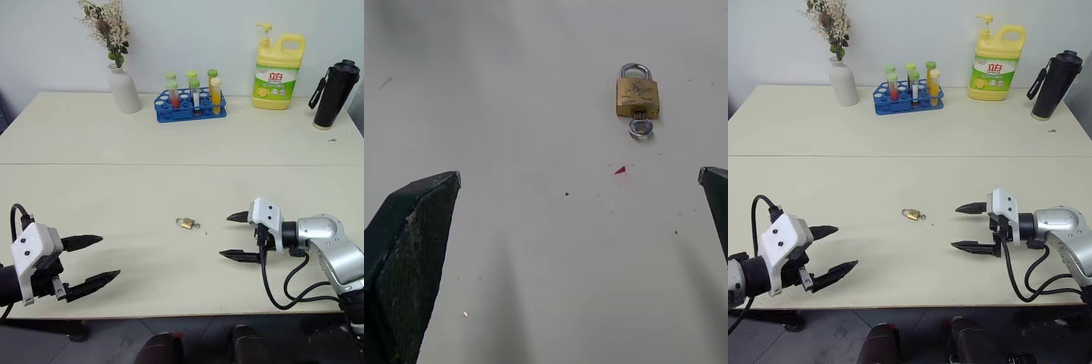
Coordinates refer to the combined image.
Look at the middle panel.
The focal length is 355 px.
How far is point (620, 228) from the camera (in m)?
0.175
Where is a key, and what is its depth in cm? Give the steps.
Position in the image: (639, 126)
Edge pixels: (632, 120), (648, 135)
Apparent size = √((648 − 632)² + (135 − 120)²) = 22 px
Physical size ≈ 1.2 cm
Depth = focal length × physical size ÷ apparent size = 355 × 1.2 ÷ 22 = 19.4 cm
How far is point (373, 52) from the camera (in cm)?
27.2
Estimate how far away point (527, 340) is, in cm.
14.4
